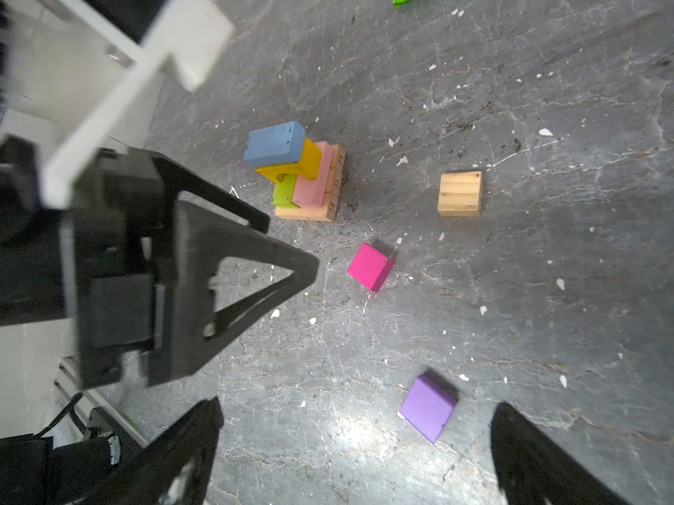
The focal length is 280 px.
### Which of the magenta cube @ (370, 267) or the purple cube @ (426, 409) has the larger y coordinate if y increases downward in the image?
the purple cube

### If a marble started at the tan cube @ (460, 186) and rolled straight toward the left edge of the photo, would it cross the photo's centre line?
yes

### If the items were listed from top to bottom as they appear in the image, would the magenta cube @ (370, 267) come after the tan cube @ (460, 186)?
yes

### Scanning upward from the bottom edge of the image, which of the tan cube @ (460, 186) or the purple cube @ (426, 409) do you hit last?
the tan cube

